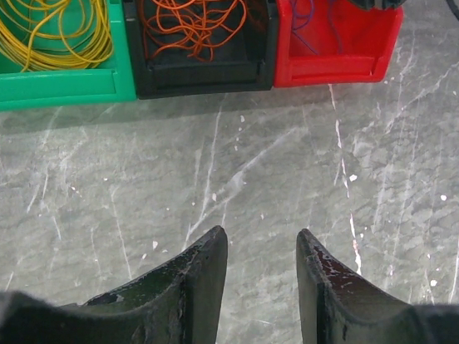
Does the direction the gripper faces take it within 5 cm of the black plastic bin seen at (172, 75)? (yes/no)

No.

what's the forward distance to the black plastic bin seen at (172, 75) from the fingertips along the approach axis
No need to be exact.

Along where the gripper points, the separation between its tips and the black plastic bin seen at (172, 75) is 18 cm.

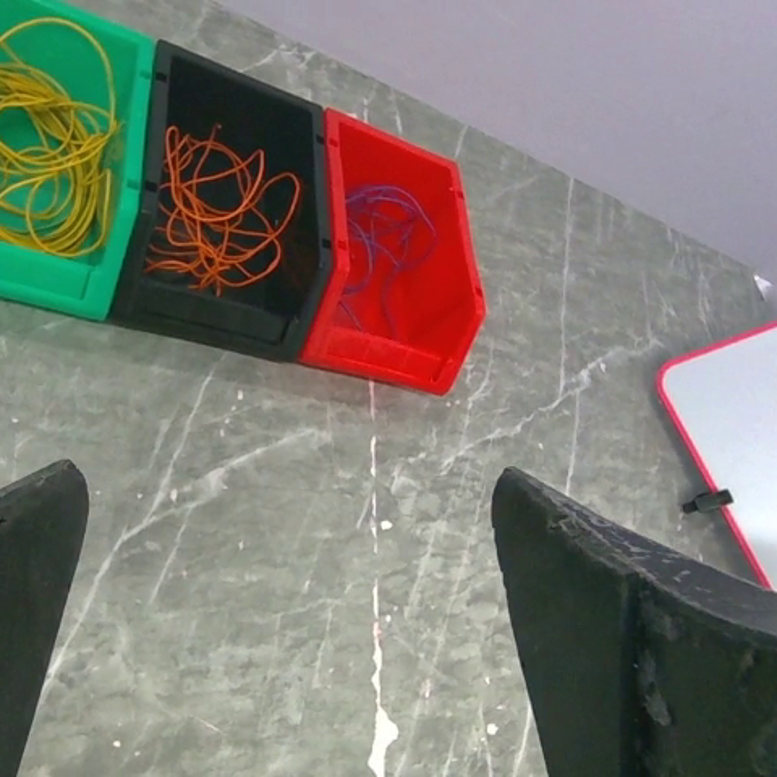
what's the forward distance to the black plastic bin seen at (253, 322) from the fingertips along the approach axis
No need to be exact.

Along where the gripper points, the separation between its tips and the black plastic bin is 23 cm.

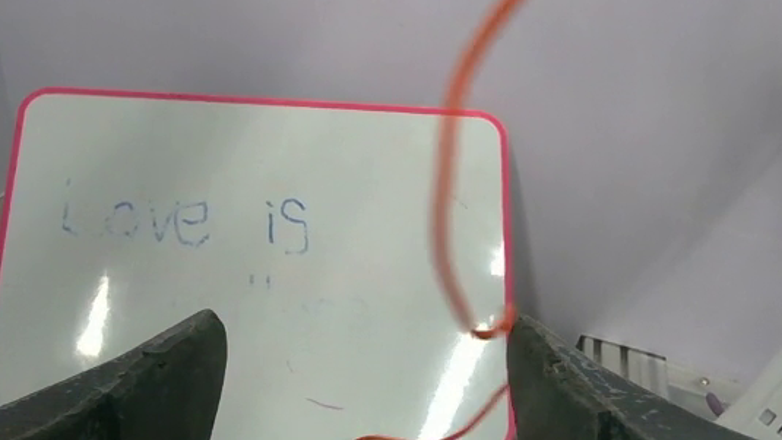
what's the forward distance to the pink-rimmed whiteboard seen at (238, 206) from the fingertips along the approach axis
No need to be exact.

Along where the gripper points, the separation between its tips and the pink-rimmed whiteboard is 28 cm.

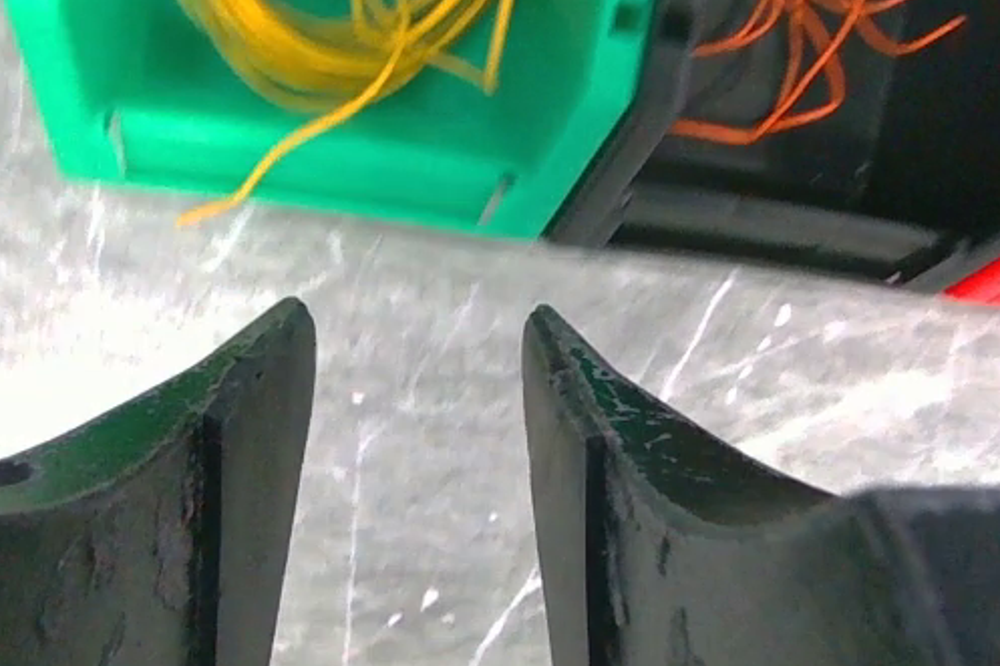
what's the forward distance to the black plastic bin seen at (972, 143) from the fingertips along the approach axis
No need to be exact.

Along where the gripper points, the separation between its tips and the black plastic bin is 8 cm.

